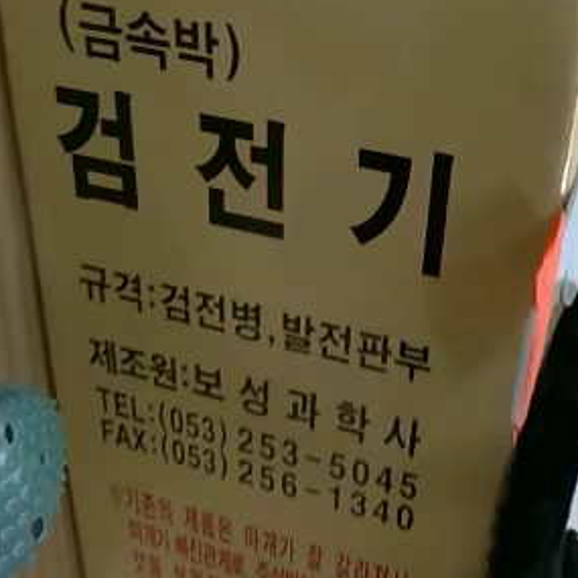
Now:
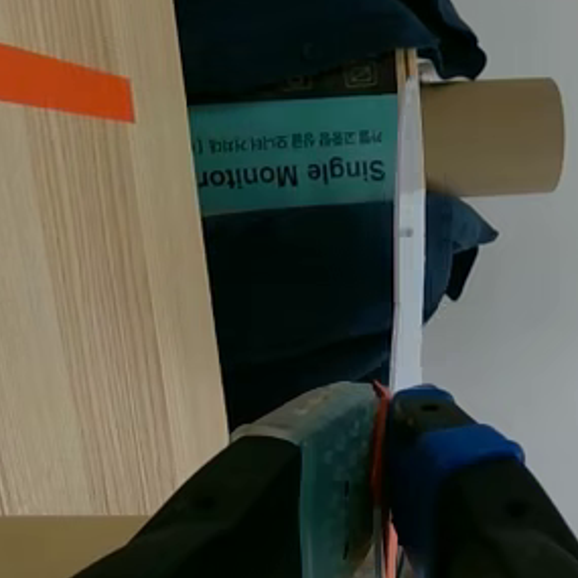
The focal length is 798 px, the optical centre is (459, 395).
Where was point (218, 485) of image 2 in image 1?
on the gripper
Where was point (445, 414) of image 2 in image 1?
on the gripper
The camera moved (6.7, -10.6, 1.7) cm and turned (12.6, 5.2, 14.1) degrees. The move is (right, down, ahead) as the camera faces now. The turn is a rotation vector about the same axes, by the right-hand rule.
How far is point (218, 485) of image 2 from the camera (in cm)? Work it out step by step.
In image 1: it moves with the camera, so can't triangulate
Depth ≈ 8.9 cm
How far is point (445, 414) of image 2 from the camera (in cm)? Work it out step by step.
In image 1: it moves with the camera, so can't triangulate
Depth ≈ 11.3 cm
